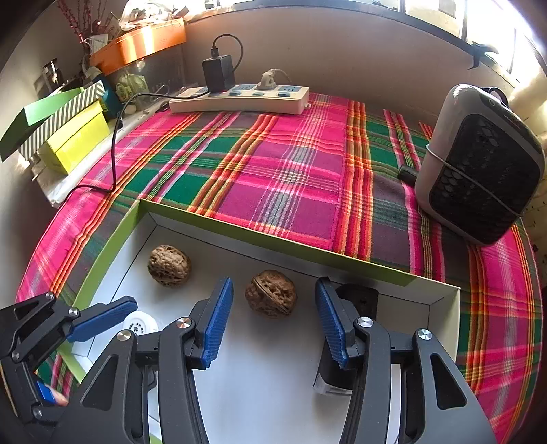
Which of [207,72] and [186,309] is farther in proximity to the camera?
[207,72]

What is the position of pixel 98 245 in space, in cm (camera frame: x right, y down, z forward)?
(-18.1, 1.7, 16.4)

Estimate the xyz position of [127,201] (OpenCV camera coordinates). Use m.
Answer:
(-0.162, -0.031, 0.195)

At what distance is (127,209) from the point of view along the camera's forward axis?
18.9 centimetres

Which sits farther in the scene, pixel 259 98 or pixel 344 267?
pixel 259 98

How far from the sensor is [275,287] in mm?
112

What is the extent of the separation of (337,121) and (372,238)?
0.199 meters

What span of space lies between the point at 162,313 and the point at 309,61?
1.614 ft

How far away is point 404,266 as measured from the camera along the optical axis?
0.138 metres

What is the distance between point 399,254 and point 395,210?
4.6 centimetres

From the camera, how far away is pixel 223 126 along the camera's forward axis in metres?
0.270

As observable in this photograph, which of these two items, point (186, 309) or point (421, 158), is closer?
point (186, 309)

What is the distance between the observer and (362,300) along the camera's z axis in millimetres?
107

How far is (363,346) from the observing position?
6.7 centimetres

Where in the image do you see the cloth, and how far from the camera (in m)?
[291,164], 0.206 m

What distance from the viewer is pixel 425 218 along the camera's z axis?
0.530 ft

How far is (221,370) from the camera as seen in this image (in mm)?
106

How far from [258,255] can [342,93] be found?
41.4 cm
